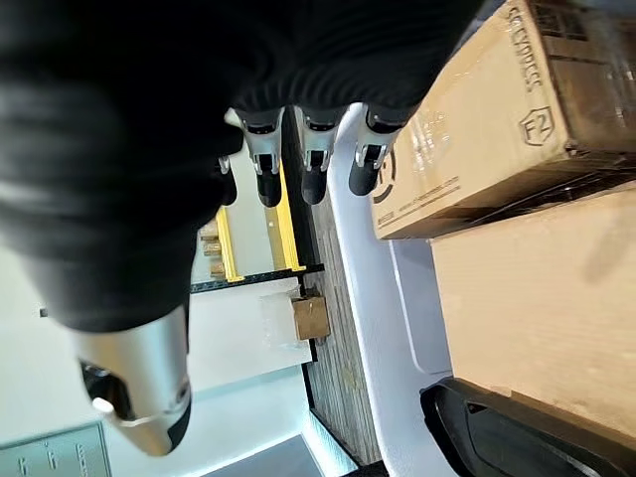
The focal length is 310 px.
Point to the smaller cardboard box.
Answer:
(497,130)

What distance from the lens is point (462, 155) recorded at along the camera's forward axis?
0.281 m

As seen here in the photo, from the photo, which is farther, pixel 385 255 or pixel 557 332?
pixel 385 255

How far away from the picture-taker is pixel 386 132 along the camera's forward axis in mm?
120

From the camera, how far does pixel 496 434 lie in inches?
12.63

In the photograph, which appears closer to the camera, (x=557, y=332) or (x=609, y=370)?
(x=609, y=370)

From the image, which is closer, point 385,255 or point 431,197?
point 431,197

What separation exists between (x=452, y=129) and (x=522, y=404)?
0.269m

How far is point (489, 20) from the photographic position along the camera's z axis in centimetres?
24.1

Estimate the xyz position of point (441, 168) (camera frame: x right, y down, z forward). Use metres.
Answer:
(0.135, -0.083, 0.306)

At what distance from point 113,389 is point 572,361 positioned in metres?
0.326

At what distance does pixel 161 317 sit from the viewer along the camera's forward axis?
0.063 meters

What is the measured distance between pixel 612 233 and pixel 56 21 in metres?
0.306

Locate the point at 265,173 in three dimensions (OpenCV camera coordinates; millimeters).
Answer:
(-18, -40, 155)

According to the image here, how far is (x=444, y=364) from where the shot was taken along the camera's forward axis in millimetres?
448

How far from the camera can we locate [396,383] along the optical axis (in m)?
0.440

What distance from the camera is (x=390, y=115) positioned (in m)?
0.107

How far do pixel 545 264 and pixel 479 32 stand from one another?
0.648 ft
